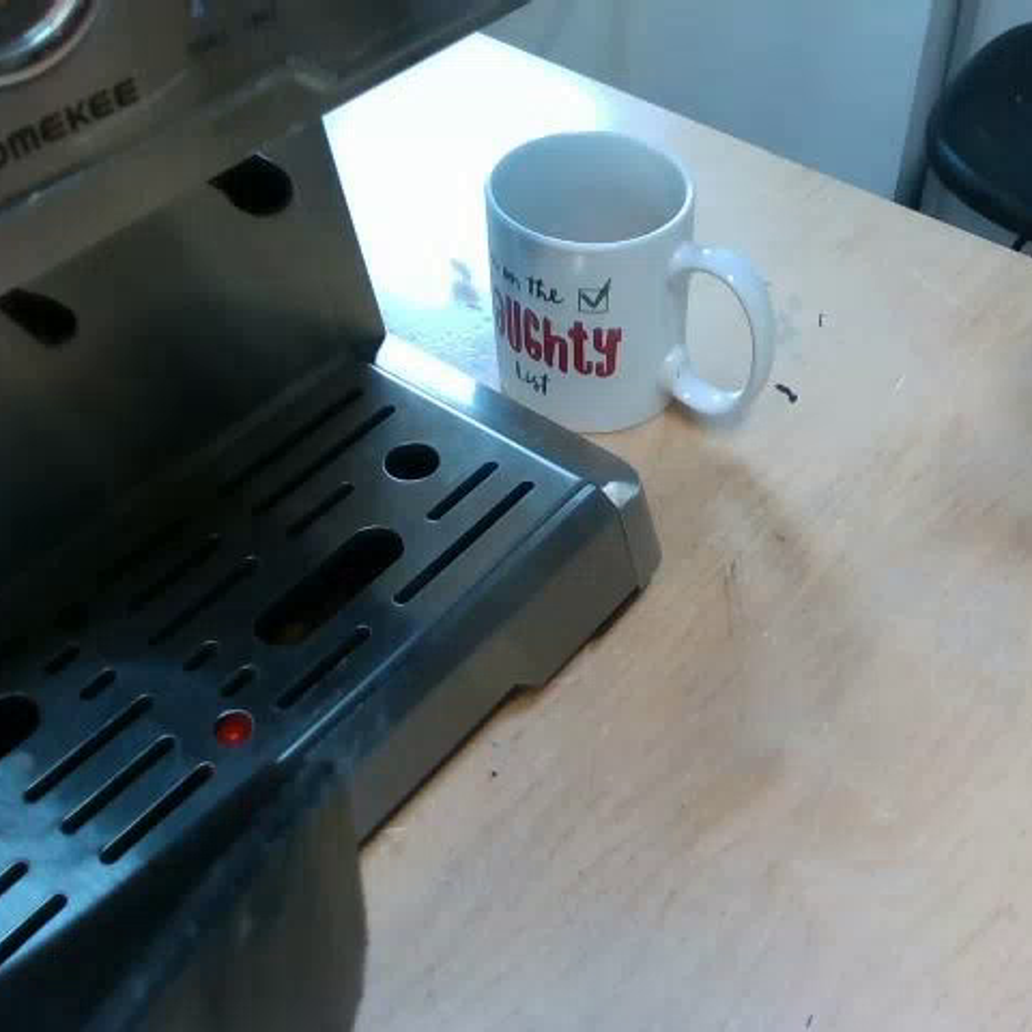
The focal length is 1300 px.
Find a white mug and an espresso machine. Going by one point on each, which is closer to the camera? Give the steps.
White mug: pixel (594, 252), depth ≈ 47.2 cm
Espresso machine: pixel (274, 564), depth ≈ 41.0 cm
Compare the depths: 41.0 < 47.2
Closer: espresso machine
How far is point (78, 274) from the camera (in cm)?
36.1
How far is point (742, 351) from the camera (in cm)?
58.6
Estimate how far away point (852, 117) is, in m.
1.434
